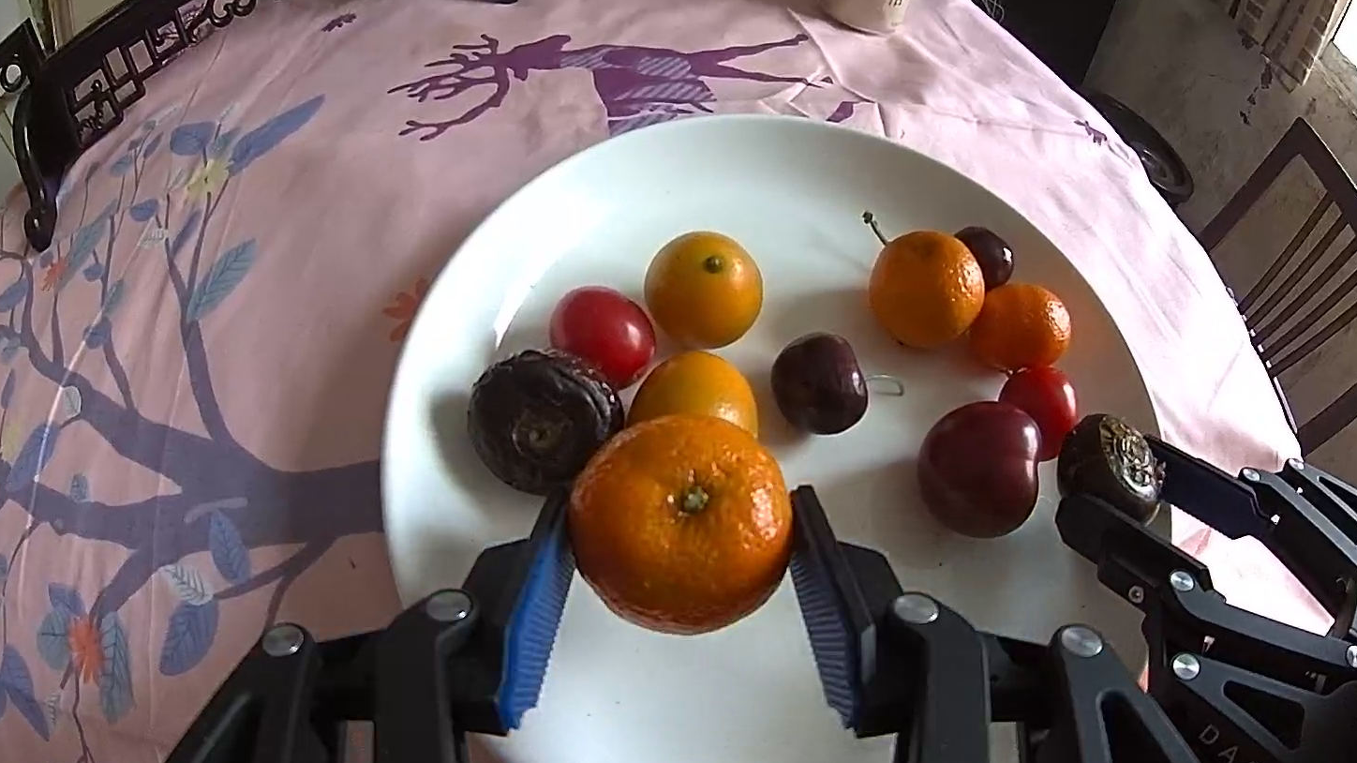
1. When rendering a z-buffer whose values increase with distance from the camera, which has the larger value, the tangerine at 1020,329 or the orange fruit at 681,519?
the tangerine
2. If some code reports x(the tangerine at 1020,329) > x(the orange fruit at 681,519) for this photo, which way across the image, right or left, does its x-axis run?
right
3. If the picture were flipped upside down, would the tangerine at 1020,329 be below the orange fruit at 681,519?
yes
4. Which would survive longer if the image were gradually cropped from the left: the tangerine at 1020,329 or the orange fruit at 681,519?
the tangerine
